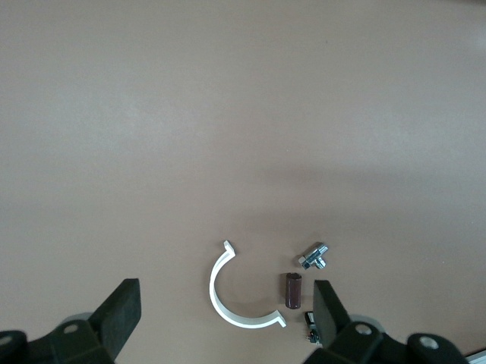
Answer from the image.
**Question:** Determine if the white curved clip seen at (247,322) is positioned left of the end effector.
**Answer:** No.

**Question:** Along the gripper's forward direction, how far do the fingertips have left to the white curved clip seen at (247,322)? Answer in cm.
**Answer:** Approximately 37.9cm.

